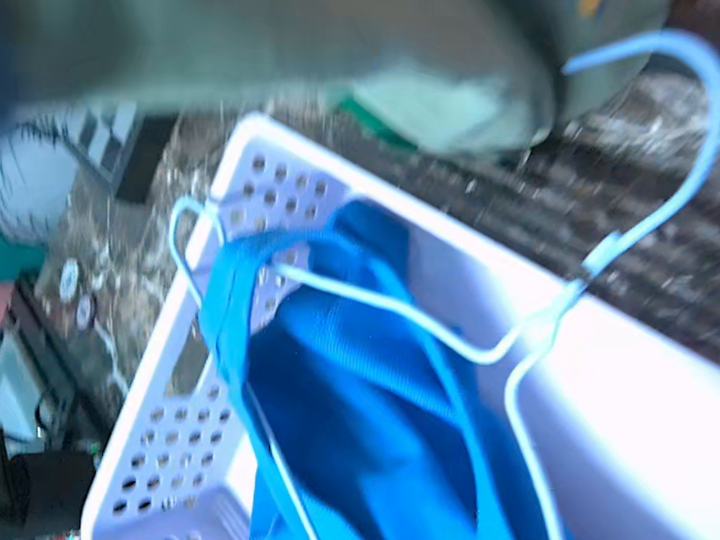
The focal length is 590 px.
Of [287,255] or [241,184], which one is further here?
[241,184]

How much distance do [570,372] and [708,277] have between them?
2.64 inches

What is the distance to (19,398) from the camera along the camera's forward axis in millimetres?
656

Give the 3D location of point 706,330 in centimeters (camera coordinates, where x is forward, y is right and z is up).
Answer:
(22.4, 13.8, -2.2)

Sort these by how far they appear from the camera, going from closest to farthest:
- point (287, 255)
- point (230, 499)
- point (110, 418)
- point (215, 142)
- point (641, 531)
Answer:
1. point (641, 531)
2. point (287, 255)
3. point (230, 499)
4. point (215, 142)
5. point (110, 418)

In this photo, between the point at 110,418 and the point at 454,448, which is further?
the point at 110,418

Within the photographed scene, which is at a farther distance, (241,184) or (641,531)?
(241,184)

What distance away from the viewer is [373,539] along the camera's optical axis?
0.826 feet

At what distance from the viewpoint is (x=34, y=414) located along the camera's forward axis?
24.32 inches

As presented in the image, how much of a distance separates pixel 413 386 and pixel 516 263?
84 mm

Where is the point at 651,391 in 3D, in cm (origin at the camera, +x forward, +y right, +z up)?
(23.2, 11.9, -4.6)

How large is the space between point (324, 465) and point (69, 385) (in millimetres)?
406

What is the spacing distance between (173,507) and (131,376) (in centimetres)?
15.7

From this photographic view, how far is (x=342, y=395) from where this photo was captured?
0.28m

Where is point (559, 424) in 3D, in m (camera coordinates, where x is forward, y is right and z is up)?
(0.257, 0.089, -0.063)

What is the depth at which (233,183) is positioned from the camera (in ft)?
1.05

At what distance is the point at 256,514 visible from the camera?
11.92 inches

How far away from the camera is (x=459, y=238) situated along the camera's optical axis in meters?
0.24

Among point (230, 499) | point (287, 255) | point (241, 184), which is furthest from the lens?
point (230, 499)

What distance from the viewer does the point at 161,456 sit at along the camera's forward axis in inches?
14.42

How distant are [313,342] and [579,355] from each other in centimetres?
12.2

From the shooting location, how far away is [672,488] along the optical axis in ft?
0.73

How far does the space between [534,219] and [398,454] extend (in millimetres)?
122
